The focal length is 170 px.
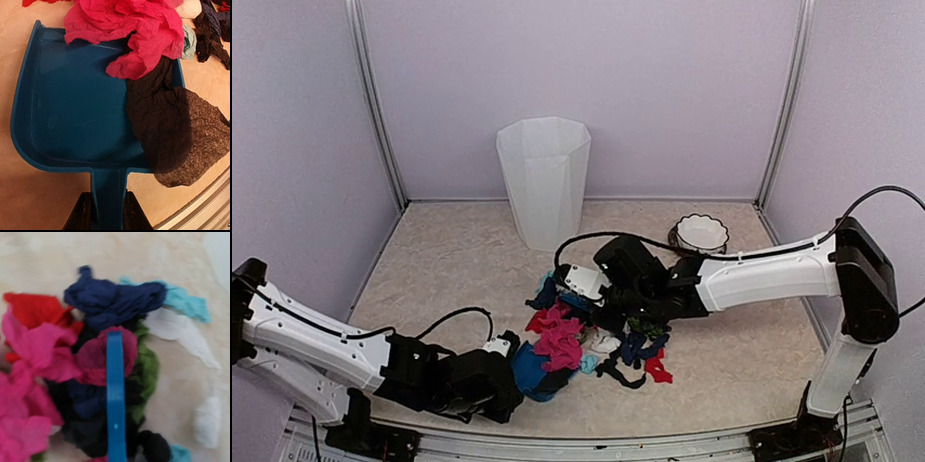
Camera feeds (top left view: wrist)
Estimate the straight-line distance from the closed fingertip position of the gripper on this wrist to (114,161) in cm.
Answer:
3.0

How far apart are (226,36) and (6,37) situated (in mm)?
253

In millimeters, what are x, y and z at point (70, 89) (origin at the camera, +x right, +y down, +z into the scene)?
(-33, -19, 122)

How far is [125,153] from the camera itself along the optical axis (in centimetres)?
12.2

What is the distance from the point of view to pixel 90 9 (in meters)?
0.100

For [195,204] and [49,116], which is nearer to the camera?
[49,116]

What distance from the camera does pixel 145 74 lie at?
125 millimetres

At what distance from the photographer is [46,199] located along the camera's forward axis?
0.109 m

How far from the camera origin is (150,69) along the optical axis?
0.121 meters

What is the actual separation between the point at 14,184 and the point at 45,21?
0.134 metres

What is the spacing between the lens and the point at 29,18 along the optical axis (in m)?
0.117

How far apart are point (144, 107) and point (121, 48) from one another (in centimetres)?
5.4

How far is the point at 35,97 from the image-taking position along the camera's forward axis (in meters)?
0.115

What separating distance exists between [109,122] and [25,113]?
0.060 meters

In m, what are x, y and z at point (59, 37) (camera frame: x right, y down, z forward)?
(-0.043, -0.062, 0.120)

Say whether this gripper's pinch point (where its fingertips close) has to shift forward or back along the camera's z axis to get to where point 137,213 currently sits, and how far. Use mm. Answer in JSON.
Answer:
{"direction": "back", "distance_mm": 24}

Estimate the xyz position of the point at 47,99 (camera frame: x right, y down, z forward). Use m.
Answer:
(-0.050, -0.011, 0.117)

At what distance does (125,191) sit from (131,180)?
0.043m

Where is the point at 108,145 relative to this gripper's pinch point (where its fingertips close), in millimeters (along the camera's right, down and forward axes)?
(0, -29, 27)

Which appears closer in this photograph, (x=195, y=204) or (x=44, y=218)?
(x=44, y=218)

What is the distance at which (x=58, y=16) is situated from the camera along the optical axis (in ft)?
0.410

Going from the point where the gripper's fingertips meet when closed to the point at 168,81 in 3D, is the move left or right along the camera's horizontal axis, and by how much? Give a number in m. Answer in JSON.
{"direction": "right", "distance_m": 0.048}

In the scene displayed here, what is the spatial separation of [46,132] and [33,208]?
60mm

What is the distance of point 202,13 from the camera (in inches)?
6.38

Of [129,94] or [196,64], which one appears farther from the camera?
[196,64]
